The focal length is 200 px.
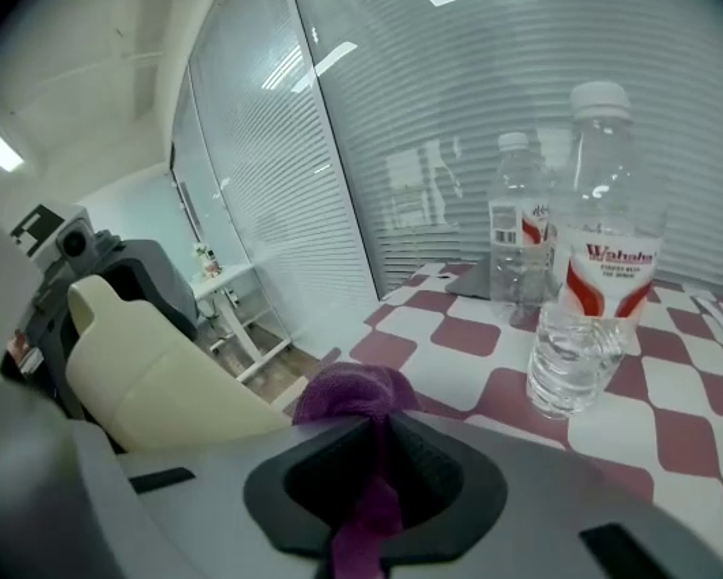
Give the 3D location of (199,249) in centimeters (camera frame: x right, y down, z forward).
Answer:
(-133.9, -34.4, 149.2)

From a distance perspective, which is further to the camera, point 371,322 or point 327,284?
point 327,284

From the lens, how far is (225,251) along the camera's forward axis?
64.39 inches

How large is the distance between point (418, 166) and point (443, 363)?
43.8 cm

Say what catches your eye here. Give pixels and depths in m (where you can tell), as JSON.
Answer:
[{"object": "purple cloth", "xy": [354, 403], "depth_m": 0.101}, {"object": "red-and-white checked tablecloth", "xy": [712, 412]}]

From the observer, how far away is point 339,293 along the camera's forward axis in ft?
2.844

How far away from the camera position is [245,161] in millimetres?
857

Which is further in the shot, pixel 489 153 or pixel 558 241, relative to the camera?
pixel 489 153

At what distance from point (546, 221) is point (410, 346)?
0.730 feet

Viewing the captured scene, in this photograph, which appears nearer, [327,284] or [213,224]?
[327,284]

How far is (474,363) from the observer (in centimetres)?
19.9

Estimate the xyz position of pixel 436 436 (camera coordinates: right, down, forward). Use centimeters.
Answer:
(2.9, 5.9, 6.6)

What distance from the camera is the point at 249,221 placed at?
1.099 metres

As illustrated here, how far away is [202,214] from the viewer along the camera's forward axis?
169.3 cm

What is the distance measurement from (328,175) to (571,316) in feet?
2.241

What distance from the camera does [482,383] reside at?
0.172m

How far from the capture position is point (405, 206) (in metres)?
0.510

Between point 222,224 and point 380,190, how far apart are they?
1.421m
